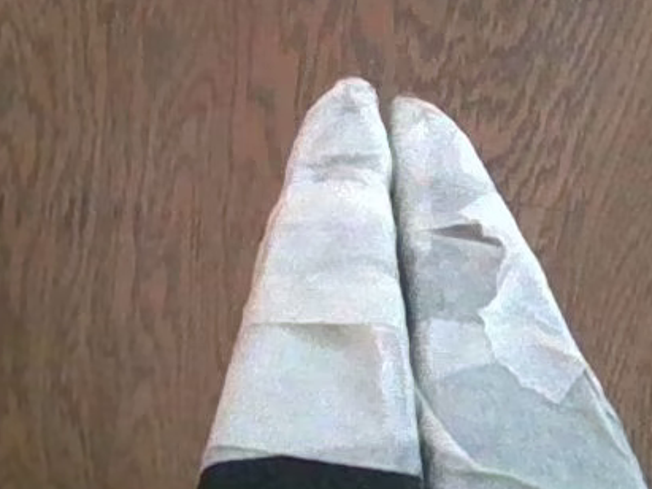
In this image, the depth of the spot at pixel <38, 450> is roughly 0.602 m.
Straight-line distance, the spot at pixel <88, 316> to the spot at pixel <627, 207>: 0.340 m.
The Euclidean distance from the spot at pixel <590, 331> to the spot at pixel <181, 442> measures 0.259 m.
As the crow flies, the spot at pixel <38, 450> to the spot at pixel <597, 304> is 0.350 m.
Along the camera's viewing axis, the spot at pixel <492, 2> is 0.642 m out.
